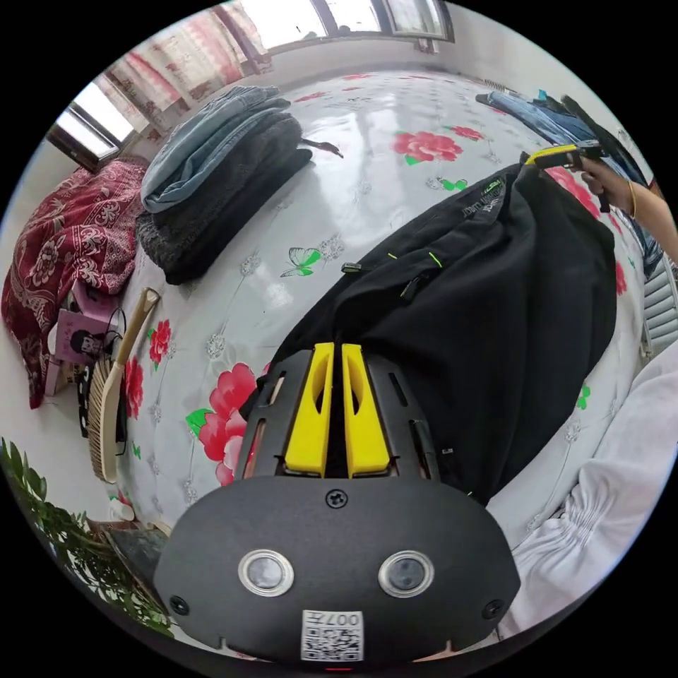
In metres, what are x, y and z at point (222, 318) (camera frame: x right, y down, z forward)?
(-0.160, -0.033, 0.237)

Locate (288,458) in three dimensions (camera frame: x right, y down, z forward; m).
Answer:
(-0.019, 0.040, 0.061)

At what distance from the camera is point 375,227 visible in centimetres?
21.8

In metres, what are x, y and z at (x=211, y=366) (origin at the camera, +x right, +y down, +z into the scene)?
(-0.170, 0.030, 0.226)

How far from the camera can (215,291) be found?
25.1 centimetres

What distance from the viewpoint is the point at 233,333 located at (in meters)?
0.228

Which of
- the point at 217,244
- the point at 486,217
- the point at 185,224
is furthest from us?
the point at 217,244

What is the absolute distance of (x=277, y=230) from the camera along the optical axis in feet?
0.819

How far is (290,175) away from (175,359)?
1.206 feet

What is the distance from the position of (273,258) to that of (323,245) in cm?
6.8

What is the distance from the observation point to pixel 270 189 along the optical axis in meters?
0.266

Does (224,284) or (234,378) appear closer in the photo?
(234,378)

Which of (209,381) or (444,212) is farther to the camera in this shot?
(209,381)

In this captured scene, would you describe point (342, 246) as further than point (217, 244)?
No

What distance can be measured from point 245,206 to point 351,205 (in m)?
0.176

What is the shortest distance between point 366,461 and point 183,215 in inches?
14.22

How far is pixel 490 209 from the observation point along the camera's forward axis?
0.174 metres

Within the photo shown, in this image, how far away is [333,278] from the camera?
0.701 feet

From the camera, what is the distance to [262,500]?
4.3 centimetres

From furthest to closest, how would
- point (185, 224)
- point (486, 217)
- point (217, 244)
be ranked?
1. point (217, 244)
2. point (185, 224)
3. point (486, 217)

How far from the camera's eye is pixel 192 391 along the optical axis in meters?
0.227

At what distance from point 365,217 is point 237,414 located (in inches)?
11.42

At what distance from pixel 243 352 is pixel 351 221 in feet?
0.694
